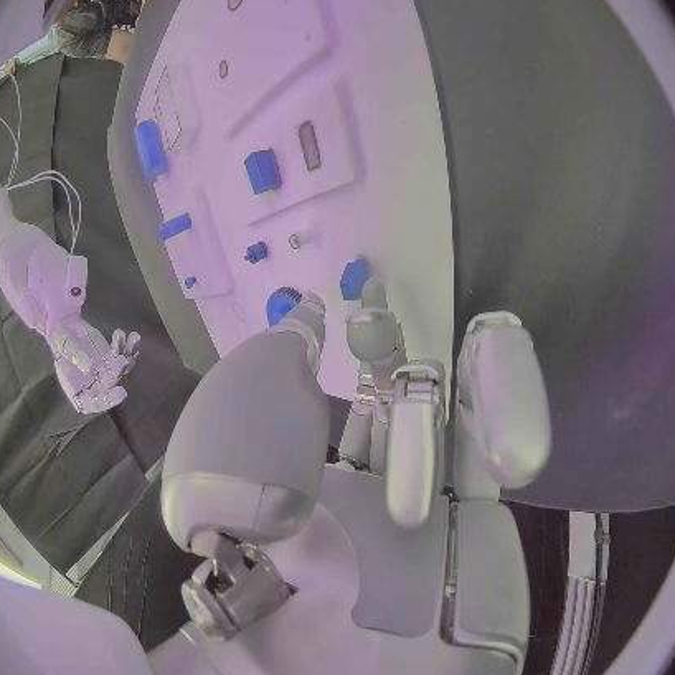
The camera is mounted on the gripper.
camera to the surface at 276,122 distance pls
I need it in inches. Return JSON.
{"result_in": 4.7}

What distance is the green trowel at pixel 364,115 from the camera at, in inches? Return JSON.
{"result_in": null}

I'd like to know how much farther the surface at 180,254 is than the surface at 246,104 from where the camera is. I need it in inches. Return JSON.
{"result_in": 5.7}

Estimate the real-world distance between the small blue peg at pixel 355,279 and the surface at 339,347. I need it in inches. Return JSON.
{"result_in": 2.8}

